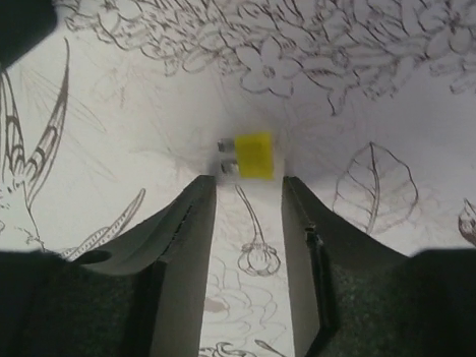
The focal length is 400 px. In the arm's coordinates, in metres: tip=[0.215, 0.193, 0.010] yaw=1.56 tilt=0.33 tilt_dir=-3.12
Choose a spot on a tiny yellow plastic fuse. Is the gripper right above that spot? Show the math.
Tiny yellow plastic fuse: pixel (254, 149)
Where the gripper would land: (239, 177)
Offset right in the image ≈ 0.006 m
Offset up in the image ≈ 0.014 m
Image right, in the arm's axes = (cos(yaw), sin(yaw)) = (cos(1.56), sin(1.56)) = (0.011, 1.000)
Image up, in the arm's axes = (-sin(yaw), cos(yaw)) = (-1.000, 0.011)
Move = offset right × image right + offset up × image up = 0.006 × (0.011, 1.000) + 0.014 × (-1.000, 0.011) = (-0.014, 0.006) m
Target = tip + move = (0.215, 0.193) + (-0.014, 0.006) = (0.201, 0.199) m
Distance to move = √((-0.014)² + 0.006²) = 0.015 m
Lined up (within 0.02 m)? 0.015 < 0.02, so yes
